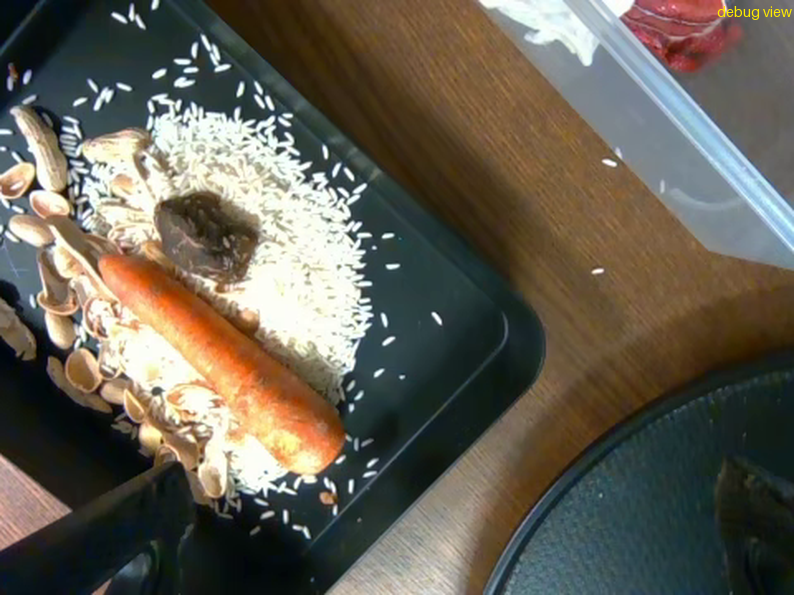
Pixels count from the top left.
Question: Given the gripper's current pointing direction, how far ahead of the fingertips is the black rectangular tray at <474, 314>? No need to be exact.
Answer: 15 cm.

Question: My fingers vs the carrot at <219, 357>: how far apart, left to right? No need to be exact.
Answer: Left by 10 cm.

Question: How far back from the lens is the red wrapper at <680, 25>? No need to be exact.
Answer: 22 cm.

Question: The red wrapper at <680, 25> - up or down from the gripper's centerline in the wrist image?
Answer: Up.

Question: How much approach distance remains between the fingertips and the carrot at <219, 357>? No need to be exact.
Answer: 12 cm.

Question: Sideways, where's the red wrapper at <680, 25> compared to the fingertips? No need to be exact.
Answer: Right by 9 cm.

